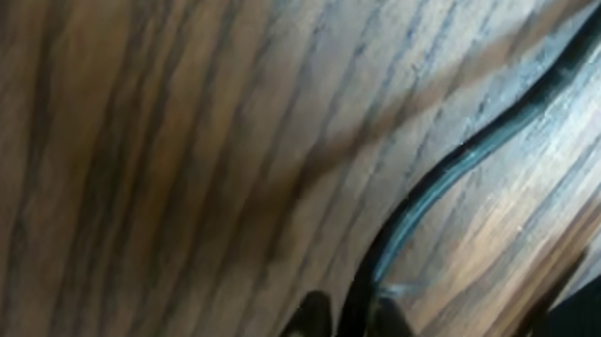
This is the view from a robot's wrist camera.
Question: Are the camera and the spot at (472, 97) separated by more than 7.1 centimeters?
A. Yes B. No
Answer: A

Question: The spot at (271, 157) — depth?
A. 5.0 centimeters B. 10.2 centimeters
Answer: B

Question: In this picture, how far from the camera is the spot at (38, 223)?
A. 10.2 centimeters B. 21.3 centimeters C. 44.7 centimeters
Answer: A

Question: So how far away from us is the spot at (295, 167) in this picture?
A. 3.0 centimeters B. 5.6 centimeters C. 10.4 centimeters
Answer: C

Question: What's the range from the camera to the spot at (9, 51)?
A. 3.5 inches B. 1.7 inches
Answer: A

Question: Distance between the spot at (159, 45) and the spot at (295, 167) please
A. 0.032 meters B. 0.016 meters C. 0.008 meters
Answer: A

